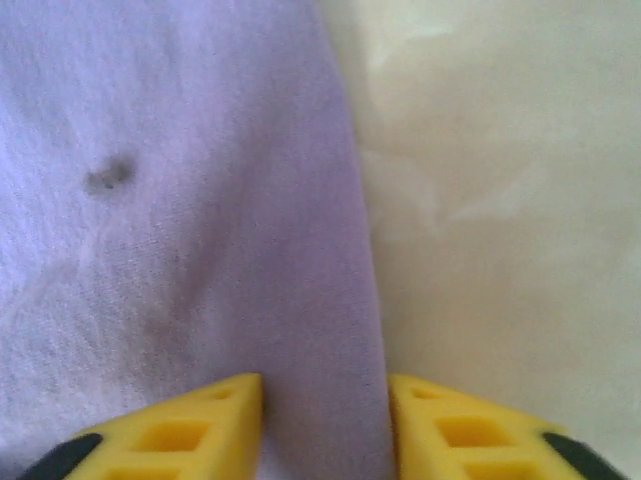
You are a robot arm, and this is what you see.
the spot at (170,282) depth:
9.6 centimetres
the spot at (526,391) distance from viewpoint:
8.9 centimetres
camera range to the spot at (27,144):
10.1 centimetres
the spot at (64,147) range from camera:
10.0 centimetres
